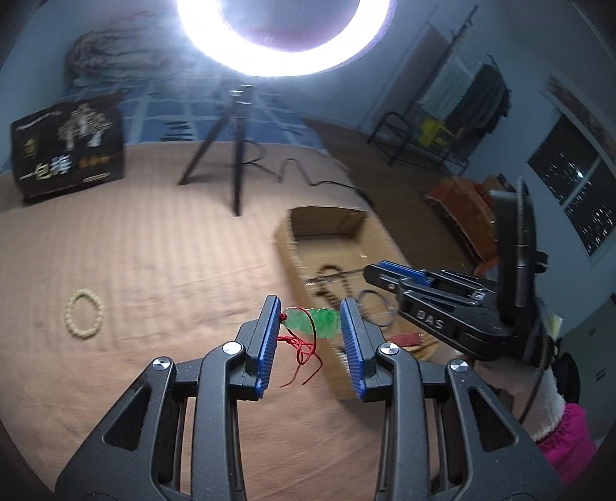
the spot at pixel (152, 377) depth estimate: 5.7 cm
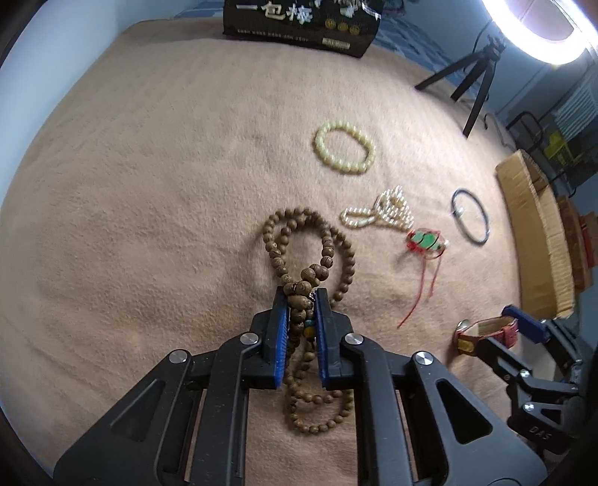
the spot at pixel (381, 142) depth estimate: 21.2 cm
